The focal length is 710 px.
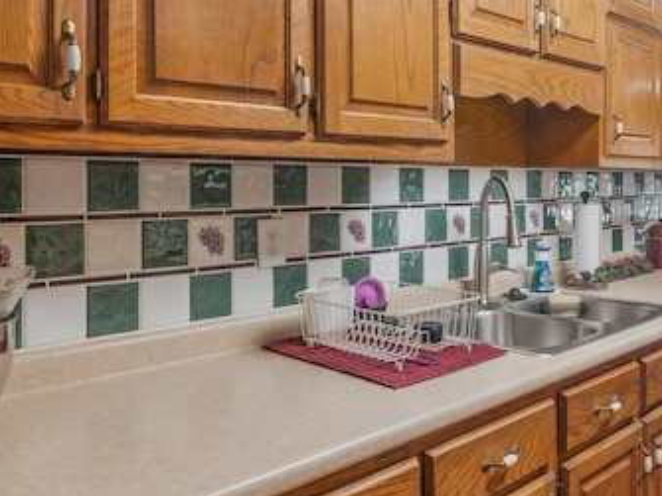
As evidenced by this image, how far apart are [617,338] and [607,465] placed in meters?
0.30

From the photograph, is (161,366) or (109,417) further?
(161,366)

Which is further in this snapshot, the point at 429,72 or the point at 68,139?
the point at 429,72

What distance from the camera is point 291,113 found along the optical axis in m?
1.32

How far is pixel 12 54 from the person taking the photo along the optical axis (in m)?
0.98

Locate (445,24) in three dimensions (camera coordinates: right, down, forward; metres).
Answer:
(0.27, -0.52, 1.61)

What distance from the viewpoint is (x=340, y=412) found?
1.23 metres

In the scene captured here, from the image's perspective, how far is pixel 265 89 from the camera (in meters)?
1.27

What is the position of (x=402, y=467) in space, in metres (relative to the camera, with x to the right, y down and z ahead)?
(0.12, 0.35, 1.20)

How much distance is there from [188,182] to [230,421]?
59 centimetres

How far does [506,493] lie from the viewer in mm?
1425

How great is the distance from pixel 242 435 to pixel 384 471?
0.24 m

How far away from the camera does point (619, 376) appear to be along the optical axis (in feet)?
5.74

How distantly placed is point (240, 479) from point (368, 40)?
0.89 metres

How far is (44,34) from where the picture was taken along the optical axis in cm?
101

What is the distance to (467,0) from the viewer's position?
65.2 inches

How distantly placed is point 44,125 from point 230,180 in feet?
2.07

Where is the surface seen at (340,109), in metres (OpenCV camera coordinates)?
(0.02, -0.28, 1.40)

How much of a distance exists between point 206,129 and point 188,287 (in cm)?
48

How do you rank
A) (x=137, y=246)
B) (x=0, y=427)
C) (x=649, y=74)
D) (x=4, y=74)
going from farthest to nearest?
1. (x=649, y=74)
2. (x=137, y=246)
3. (x=0, y=427)
4. (x=4, y=74)

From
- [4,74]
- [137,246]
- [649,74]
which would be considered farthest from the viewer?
[649,74]

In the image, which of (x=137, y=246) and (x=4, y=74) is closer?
(x=4, y=74)

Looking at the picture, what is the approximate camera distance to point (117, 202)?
57.5 inches
